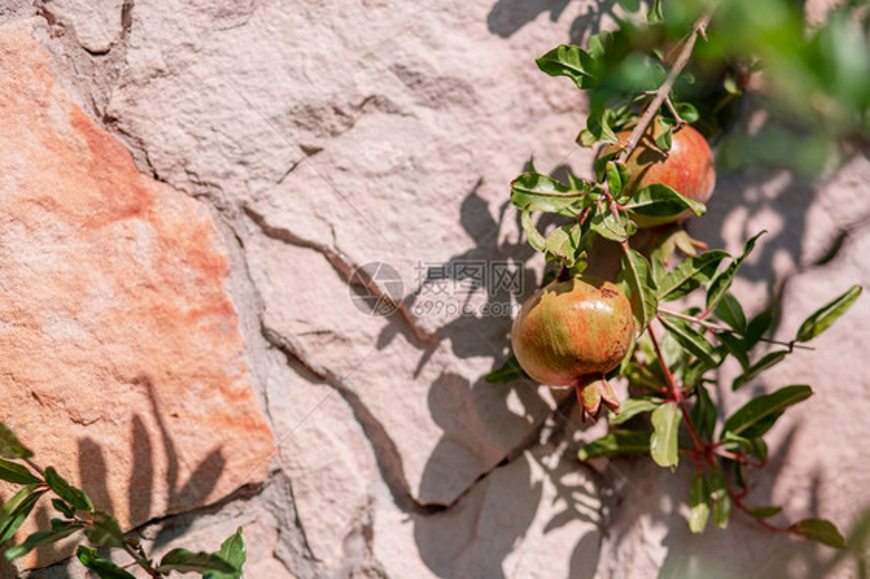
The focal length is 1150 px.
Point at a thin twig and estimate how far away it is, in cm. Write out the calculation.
Position in the image: (731, 330)
Opposite edges: (658, 310), (815, 349)
Apparent size = sqrt((815 - 658)^2 + (349 - 310)^2) = 162 px
Physical size ≈ 10.8 cm
Distance = focal length * physical size / apparent size = 1150 * 10.8 / 162 = 76.7 cm
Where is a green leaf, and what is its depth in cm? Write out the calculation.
Position in the image: (765, 411)
Opposite edges: (723, 431), (808, 387)
Apparent size = sqrt((808 - 723)^2 + (431 - 387)^2) = 96 px
Physical size ≈ 6.5 cm
Distance = focal length * physical size / apparent size = 1150 * 6.5 / 96 = 77.9 cm
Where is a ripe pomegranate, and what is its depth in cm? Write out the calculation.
Position in the image: (575, 338)
Opposite edges: (565, 279), (592, 417)
Apparent size = sqrt((592 - 565)^2 + (417 - 279)^2) = 141 px
Physical size ≈ 8.6 cm
Distance = focal length * physical size / apparent size = 1150 * 8.6 / 141 = 70.1 cm
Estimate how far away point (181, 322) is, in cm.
75.8
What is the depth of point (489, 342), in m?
0.803
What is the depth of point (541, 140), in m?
0.813
